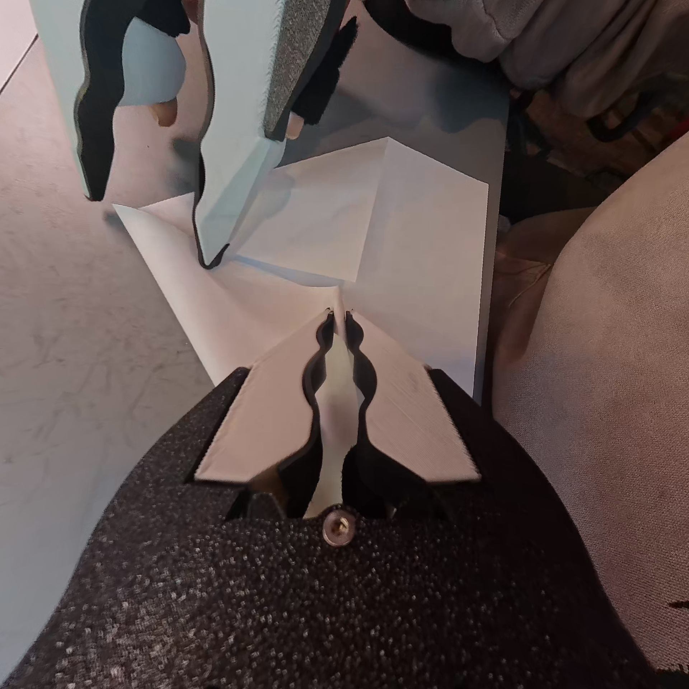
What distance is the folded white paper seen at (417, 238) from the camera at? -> 19.7 cm
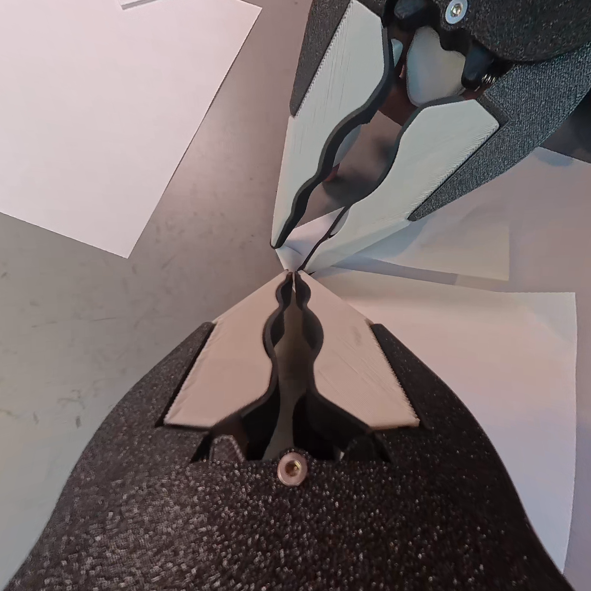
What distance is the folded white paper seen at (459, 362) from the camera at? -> 15.1 cm
